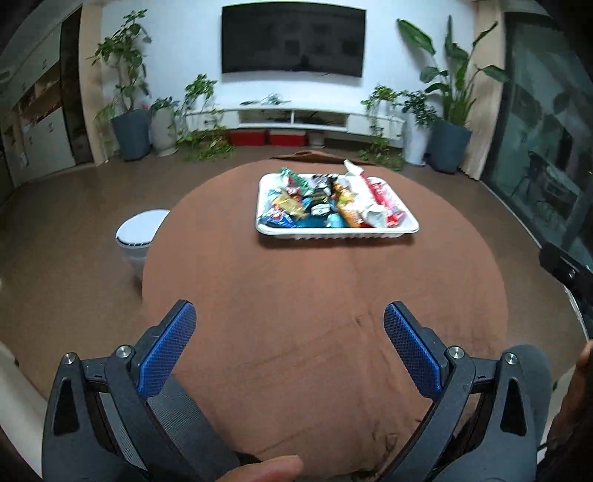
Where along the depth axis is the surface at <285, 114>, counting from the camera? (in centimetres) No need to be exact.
Roughly 218 centimetres.
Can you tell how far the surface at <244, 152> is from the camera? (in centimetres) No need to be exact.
The camera is 214 centimetres from the surface at <244, 152>.
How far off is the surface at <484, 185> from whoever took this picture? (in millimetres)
It's roughly 2176 millimetres from the lens.
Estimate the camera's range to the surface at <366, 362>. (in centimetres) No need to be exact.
Roughly 21 centimetres from the viewpoint.
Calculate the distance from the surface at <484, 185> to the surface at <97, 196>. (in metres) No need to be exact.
roughly 4.46 metres
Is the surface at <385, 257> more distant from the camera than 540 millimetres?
no
